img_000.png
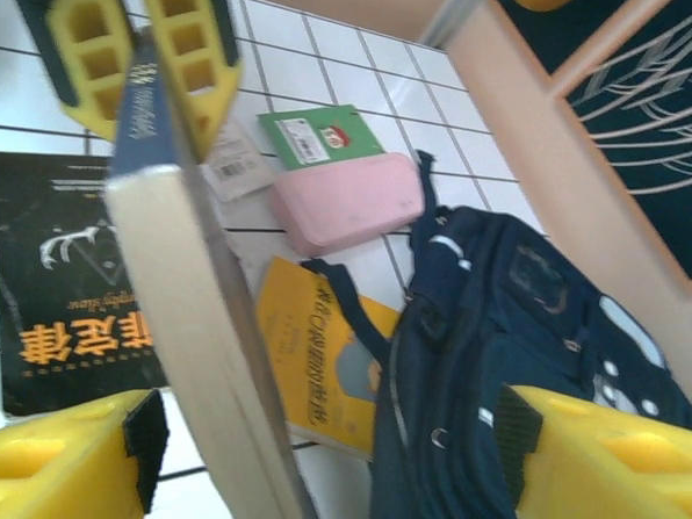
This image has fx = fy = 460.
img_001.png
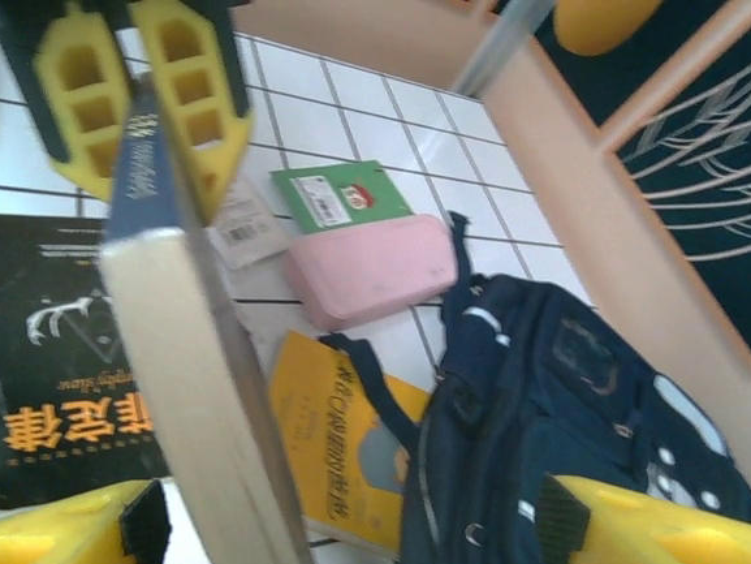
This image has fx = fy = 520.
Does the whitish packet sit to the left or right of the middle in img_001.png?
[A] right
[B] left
[B]

